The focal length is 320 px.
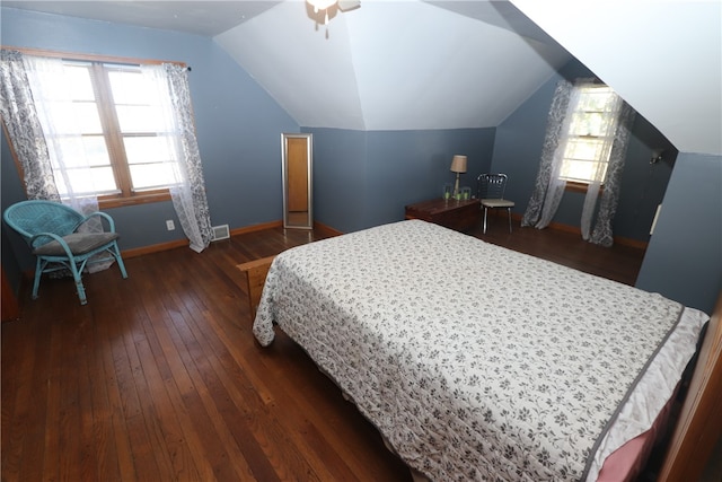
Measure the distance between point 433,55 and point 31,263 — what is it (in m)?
4.23

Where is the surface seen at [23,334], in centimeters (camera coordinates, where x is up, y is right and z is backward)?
(-67, -243, -231)

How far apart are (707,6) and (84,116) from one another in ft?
14.0

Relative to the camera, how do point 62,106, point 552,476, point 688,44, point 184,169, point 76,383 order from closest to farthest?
point 552,476 → point 688,44 → point 76,383 → point 62,106 → point 184,169

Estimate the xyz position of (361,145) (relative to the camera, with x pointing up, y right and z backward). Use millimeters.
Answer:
(1083, 6, -3635)

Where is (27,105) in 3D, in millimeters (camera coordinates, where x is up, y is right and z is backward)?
(1138, -2803, -2705)

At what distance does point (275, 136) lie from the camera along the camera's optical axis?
4230mm

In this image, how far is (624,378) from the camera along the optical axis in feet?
3.60

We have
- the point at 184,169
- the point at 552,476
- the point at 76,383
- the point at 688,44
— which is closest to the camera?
the point at 552,476

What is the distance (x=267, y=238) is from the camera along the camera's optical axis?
418 centimetres

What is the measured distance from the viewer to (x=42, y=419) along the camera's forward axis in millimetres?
1690

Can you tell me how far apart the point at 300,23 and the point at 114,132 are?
7.22 ft

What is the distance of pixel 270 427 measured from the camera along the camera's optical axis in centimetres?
167

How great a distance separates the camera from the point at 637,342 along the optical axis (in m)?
1.27

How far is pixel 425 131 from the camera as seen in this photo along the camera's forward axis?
4.09 m

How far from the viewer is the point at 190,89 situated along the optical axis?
3488mm

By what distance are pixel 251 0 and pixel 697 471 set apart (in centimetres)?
332

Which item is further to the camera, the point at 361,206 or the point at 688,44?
the point at 361,206

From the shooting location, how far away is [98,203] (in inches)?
128

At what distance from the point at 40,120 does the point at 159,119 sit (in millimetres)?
910

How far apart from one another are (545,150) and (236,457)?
4763 millimetres

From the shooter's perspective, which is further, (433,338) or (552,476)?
(433,338)

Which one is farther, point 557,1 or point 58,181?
point 58,181
